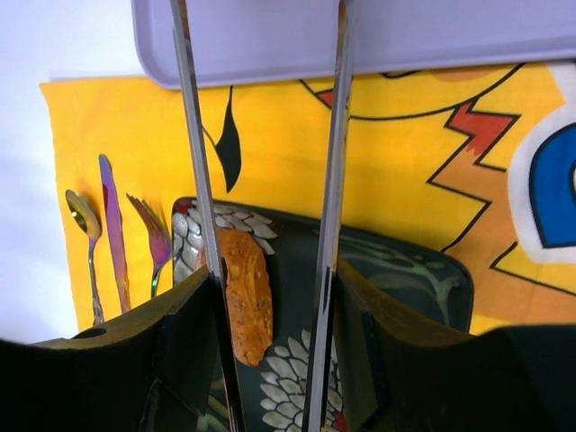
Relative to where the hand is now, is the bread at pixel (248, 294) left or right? Left.
